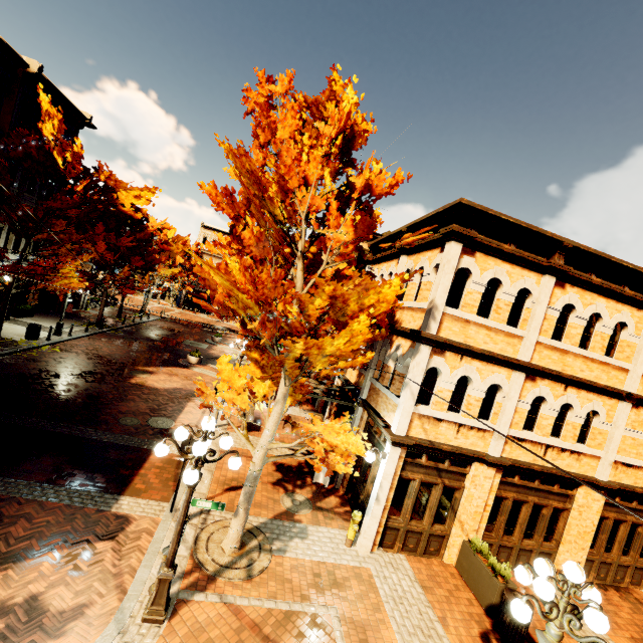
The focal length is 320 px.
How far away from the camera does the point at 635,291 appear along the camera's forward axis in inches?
379

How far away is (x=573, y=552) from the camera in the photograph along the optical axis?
9984 mm

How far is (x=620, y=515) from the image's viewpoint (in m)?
10.5

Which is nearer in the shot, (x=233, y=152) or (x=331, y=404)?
(x=233, y=152)

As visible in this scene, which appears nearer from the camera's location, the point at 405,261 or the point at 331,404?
the point at 405,261

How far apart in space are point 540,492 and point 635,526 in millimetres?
4212

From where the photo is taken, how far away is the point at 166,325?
1357 inches

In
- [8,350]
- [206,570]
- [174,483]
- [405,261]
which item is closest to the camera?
[206,570]

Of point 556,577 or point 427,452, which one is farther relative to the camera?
point 427,452

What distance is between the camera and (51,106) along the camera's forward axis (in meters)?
14.1

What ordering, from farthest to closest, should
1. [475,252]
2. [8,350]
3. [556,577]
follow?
[8,350]
[475,252]
[556,577]

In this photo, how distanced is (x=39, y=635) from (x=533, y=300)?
1246cm

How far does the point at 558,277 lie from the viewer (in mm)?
9109

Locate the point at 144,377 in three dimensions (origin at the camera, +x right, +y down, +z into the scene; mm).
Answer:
(-9618, 3024, 17438)

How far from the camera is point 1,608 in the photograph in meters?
5.29

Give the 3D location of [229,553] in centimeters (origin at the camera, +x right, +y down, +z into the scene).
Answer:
(-213, 536, 744)

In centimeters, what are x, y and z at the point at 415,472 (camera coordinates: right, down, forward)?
(268, 431, 916)

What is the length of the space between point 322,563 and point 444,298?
24.2 feet

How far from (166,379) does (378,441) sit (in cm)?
1321

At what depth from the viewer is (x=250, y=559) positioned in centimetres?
748

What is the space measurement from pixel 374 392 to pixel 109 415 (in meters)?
10.2

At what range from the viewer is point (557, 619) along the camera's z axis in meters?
4.31

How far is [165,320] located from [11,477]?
101ft
